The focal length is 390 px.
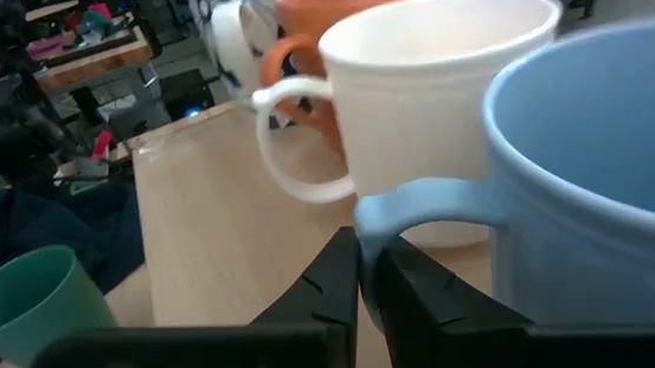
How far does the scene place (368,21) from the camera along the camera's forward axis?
0.554 ft

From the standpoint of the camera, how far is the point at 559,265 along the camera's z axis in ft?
0.238

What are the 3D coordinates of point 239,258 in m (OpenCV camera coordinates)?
(-0.044, 0.037, 0.195)

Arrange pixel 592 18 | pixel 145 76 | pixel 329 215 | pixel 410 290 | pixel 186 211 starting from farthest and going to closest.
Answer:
pixel 592 18
pixel 145 76
pixel 186 211
pixel 329 215
pixel 410 290

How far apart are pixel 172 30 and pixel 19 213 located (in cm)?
396.0

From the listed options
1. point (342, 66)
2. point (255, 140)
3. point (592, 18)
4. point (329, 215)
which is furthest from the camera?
point (592, 18)

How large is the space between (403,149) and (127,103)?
118.53 inches

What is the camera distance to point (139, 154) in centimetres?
31.8

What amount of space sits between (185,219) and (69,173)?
17.22 inches

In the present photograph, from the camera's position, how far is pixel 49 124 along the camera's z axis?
0.525 meters

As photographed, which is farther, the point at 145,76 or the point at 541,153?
the point at 145,76

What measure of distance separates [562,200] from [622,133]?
2.63 inches

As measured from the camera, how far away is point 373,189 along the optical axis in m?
0.156

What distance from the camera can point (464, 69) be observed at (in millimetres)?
115

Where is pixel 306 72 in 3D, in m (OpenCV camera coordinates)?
(-0.011, -0.060, 0.207)

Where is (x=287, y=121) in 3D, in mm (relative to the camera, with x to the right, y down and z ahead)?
(-30, -47, 290)

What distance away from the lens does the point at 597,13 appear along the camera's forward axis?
291.7 centimetres

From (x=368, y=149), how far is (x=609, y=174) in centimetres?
7.8

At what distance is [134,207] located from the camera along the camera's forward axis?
49.1 centimetres

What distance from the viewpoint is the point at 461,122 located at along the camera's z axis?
126 millimetres

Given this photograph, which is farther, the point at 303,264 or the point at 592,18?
the point at 592,18

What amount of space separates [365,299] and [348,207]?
4.21 inches

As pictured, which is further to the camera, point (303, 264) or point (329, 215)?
point (329, 215)
